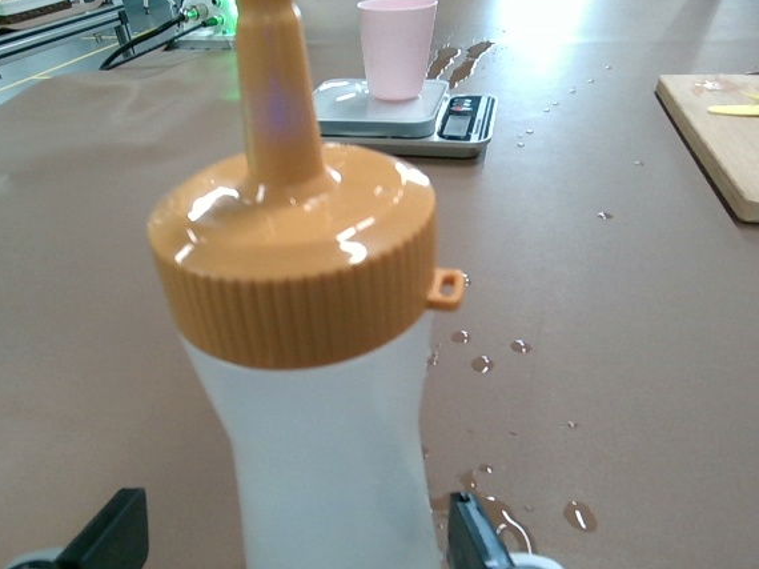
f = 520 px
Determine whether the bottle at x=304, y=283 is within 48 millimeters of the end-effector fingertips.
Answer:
nope
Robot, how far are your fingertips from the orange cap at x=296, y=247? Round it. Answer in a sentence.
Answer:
The orange cap at x=296, y=247 is located 0.11 meters from the end effector's fingertips.
